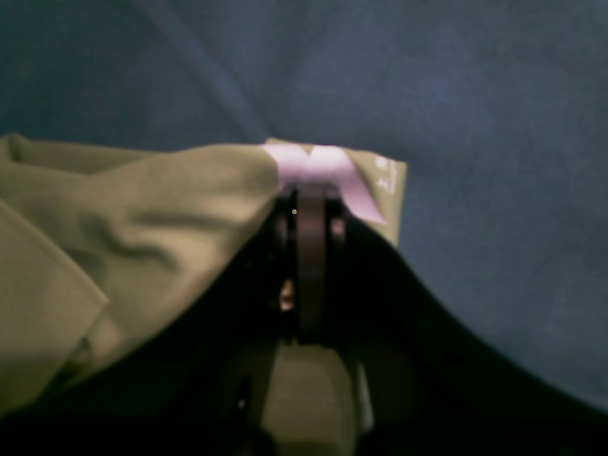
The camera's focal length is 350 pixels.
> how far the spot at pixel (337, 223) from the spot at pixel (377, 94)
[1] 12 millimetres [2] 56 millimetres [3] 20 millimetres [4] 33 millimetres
2
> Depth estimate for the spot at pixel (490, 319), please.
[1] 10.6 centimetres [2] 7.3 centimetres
1
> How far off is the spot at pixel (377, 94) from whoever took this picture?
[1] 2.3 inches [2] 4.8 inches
2
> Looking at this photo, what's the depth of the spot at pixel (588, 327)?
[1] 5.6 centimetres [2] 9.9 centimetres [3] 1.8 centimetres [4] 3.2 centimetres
2
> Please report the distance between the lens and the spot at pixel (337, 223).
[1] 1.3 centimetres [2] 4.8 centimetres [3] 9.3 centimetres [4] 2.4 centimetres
3
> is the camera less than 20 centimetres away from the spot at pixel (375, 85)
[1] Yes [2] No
1
